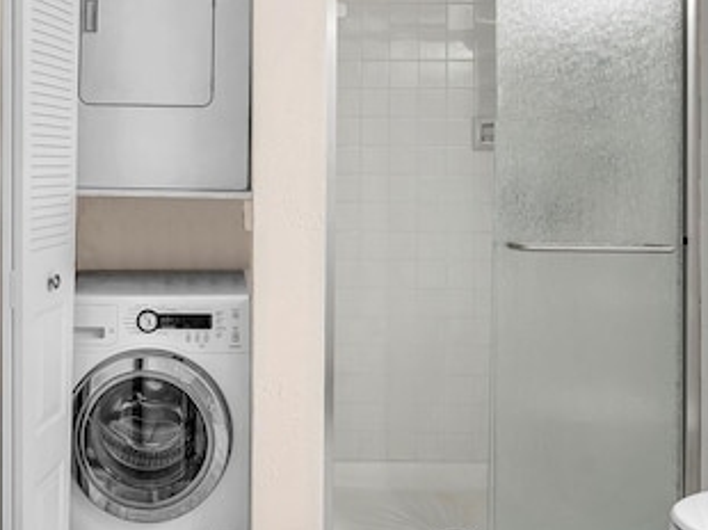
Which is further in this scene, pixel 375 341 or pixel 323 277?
pixel 375 341

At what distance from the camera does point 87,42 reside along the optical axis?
270 centimetres

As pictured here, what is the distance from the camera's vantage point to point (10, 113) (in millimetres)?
2198

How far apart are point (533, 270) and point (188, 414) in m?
1.14

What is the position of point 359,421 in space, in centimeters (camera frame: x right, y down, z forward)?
(1, 64, 393)

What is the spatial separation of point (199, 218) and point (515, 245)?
1.23m

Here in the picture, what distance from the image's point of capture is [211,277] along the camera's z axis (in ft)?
10.7

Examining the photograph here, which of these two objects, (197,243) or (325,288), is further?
(197,243)

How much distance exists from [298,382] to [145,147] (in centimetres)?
84

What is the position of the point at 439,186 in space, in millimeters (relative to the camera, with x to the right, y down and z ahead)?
(340, -326, 3900)

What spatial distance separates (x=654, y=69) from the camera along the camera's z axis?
2906mm

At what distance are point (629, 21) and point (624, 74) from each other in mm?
156

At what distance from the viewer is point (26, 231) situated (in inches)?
88.8

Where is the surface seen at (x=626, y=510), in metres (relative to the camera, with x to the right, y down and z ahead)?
(0.80, 0.73, 3.01)

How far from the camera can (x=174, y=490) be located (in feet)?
9.49

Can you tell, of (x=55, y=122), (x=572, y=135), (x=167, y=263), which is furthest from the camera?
(x=167, y=263)

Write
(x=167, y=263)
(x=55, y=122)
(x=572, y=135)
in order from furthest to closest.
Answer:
(x=167, y=263), (x=572, y=135), (x=55, y=122)

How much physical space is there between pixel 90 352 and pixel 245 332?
486 mm

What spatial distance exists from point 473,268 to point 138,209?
1.36 m

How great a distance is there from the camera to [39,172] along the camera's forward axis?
2328 mm

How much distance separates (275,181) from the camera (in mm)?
2726

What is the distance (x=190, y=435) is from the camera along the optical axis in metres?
2.90
